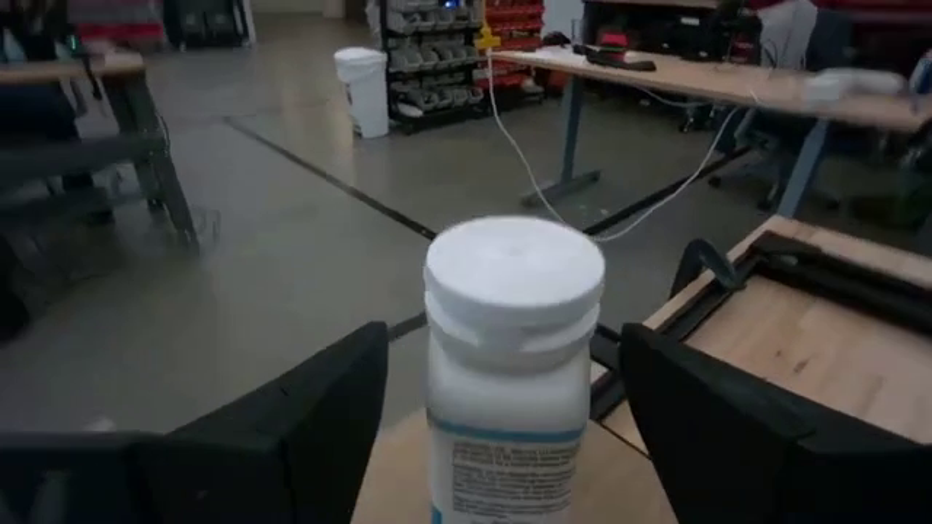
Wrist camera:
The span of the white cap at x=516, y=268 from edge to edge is 0.035 metres.
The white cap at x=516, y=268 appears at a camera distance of 0.093 metres.
